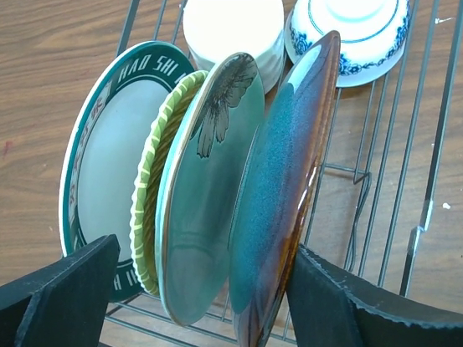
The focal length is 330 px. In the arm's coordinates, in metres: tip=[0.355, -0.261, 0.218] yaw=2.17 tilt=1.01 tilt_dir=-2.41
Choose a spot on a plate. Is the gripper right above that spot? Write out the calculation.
Plate: at (126, 96)
Spot straight below the gripper: (245, 243)
Offset right in the image ≈ -0.071 m
Offset up in the image ≈ 0.107 m
Image right, in the arm's axes = (cos(yaw), sin(yaw)) = (cos(2.17), sin(2.17)) = (-0.564, 0.826)
Image up, in the arm's axes = (-sin(yaw), cos(yaw)) = (-0.826, -0.564)
Move = offset right · image right + offset up · image up = -0.071 · (-0.564, 0.826) + 0.107 · (-0.826, -0.564) = (-0.048, -0.119) m
Target = tip + move = (0.355, -0.261) + (-0.048, -0.119) = (0.307, -0.380) m
Distance to move = √((-0.048)² + (-0.119)²) = 0.128 m
Lined up (within 0.02 m)? 0.128 ≥ 0.02, so no
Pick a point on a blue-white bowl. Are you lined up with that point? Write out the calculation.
Blue-white bowl: at (370, 17)
Spot straight below the gripper: (245, 243)
Offset right in the image ≈ 0.119 m
Offset up in the image ≈ 0.191 m
Image right, in the arm's axes = (cos(yaw), sin(yaw)) = (cos(2.17), sin(2.17)) = (-0.564, 0.826)
Image up, in the arm's axes = (-sin(yaw), cos(yaw)) = (-0.826, -0.564)
Move = offset right · image right + offset up · image up = 0.119 · (-0.564, 0.826) + 0.191 · (-0.826, -0.564) = (-0.225, -0.009) m
Target = tip + move = (0.355, -0.261) + (-0.225, -0.009) = (0.130, -0.270) m
Distance to move = √((-0.225)² + (-0.009)²) = 0.225 m
Lined up (within 0.02 m)? 0.225 ≥ 0.02, so no
